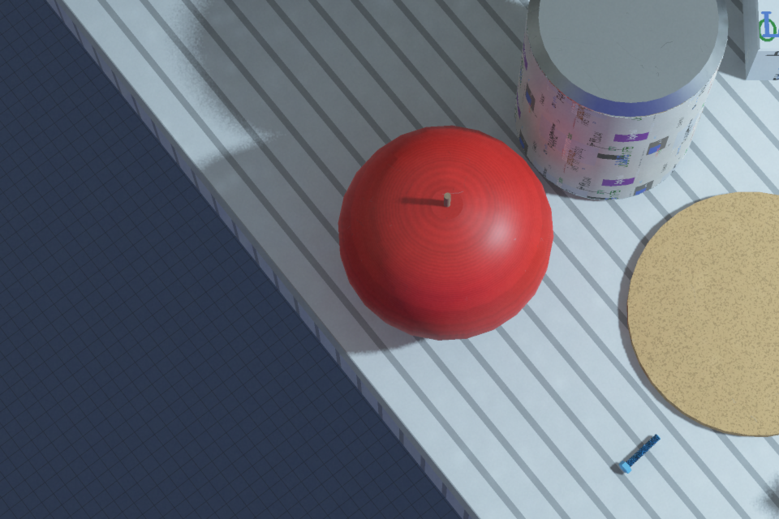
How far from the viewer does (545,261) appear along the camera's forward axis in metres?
0.862

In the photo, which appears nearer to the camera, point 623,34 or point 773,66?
point 623,34

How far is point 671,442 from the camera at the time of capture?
891mm

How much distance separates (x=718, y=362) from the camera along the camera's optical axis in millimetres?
895

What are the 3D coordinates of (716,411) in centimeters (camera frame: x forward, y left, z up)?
(89.0, -13.0, -6.0)

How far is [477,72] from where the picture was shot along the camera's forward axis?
93.4cm

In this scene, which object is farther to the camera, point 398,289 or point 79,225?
point 79,225

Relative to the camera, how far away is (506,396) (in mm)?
897

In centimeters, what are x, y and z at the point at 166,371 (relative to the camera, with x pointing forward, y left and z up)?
(172.5, 17.1, -8.6)

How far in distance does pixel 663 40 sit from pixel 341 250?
0.148m

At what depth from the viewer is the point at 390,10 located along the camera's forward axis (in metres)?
0.942

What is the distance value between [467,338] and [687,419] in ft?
0.306

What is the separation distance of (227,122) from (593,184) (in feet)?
0.507

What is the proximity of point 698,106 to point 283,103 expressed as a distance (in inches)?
7.19

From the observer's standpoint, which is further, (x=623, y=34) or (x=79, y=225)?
(x=79, y=225)

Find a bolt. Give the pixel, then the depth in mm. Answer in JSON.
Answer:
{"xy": [639, 454], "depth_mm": 886}

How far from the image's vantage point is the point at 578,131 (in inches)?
33.25

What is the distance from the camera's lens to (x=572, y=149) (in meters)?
0.866
